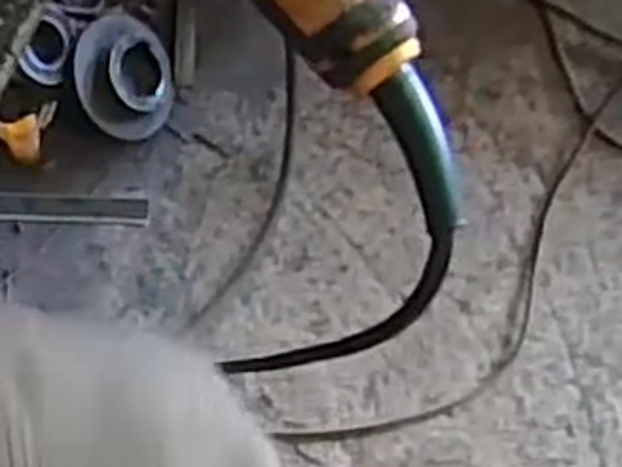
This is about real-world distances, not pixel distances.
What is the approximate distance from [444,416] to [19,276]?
48.1 centimetres

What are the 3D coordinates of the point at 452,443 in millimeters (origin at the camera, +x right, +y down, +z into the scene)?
(143, 222, 1319)

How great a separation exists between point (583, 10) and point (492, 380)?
44.6 centimetres

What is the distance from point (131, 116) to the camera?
123.4 centimetres

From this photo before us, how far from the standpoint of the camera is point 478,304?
1356 millimetres

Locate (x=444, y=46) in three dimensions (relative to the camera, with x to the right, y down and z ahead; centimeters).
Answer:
(15.0, -21.9, 141.6)

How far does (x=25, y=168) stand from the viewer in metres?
1.219

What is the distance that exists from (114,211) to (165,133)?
0.280 metres

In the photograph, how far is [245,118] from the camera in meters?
1.315

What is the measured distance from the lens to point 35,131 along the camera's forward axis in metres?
1.164

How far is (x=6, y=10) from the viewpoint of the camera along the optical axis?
0.378m

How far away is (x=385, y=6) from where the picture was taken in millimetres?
355

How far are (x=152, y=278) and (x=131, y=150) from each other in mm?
141

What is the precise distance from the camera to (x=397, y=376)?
4.345 feet

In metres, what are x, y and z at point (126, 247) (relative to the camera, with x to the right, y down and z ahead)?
(-0.200, 0.016, 1.259)

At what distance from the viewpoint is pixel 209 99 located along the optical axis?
1307 millimetres

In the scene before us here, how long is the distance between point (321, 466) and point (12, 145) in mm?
472

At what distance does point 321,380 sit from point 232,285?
0.142 meters
